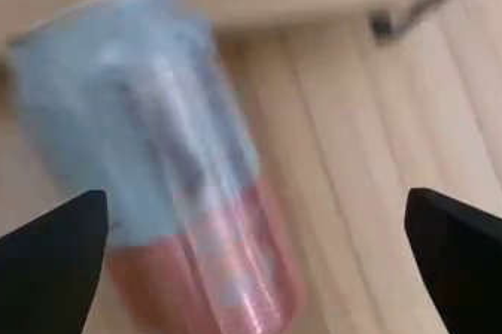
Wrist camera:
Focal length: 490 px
What is the separation between the fingertips and the red Fanta can at <128, 112>? 46mm
